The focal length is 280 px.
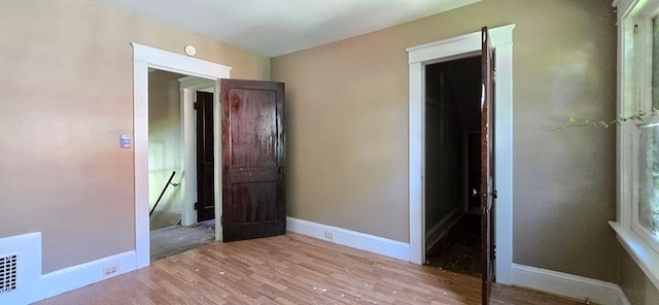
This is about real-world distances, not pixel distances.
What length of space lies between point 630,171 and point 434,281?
5.16 ft

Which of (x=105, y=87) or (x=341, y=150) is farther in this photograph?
(x=341, y=150)

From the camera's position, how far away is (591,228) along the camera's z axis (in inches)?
80.5

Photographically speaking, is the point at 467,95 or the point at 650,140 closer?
the point at 650,140

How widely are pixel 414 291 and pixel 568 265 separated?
1177 millimetres

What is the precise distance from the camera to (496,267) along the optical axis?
2361mm

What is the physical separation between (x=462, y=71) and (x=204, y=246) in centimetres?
415

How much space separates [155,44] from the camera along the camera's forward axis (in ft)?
9.22

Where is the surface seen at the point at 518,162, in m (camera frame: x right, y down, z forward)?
(1.56, 0.08, 2.28)

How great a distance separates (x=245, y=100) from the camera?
344cm

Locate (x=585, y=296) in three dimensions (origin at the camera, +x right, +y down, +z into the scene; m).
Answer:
(1.89, 1.06, 2.05)

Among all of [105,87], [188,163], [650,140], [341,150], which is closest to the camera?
[650,140]

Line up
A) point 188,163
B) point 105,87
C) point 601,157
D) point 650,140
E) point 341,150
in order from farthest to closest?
point 188,163 > point 341,150 > point 105,87 > point 601,157 > point 650,140

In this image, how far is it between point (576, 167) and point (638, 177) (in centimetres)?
34

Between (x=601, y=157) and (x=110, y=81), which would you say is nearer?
(x=601, y=157)

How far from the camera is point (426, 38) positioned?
2.70 meters

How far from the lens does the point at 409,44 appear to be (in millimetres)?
2801

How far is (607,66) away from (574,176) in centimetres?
81

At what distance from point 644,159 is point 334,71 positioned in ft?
8.86

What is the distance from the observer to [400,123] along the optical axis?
2859 mm

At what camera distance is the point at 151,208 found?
446 centimetres

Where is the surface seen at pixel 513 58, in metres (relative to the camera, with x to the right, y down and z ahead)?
(1.52, -0.78, 2.29)

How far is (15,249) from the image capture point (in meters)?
2.03
